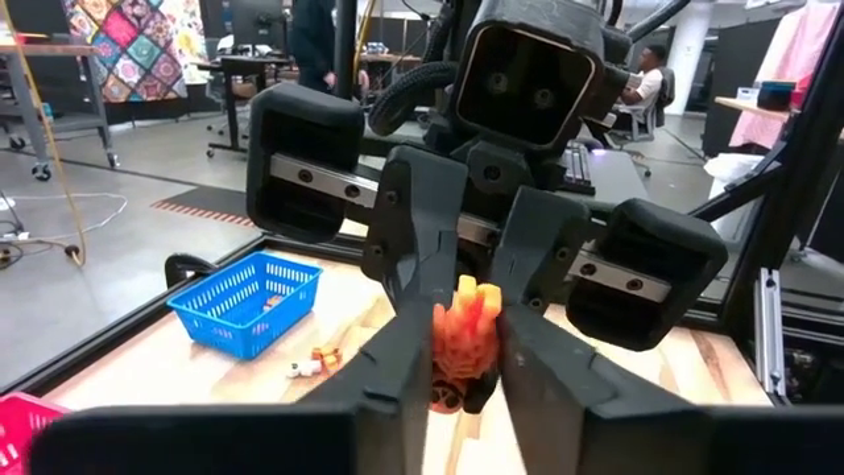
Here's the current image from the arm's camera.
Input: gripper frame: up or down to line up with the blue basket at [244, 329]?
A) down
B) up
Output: A) down
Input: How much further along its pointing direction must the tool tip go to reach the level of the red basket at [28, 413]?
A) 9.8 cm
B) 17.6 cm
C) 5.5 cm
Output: B) 17.6 cm
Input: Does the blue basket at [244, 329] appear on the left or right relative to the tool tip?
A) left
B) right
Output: A) left
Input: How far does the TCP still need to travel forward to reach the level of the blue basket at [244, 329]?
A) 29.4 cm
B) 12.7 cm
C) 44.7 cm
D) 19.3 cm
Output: A) 29.4 cm
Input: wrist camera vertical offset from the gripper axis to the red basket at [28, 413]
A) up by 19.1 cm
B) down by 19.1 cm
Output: B) down by 19.1 cm
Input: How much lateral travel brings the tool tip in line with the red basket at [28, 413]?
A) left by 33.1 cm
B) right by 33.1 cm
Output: A) left by 33.1 cm
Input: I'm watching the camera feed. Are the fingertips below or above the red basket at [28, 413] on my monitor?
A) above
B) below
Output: A) above
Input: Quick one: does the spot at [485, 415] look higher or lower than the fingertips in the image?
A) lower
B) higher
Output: A) lower
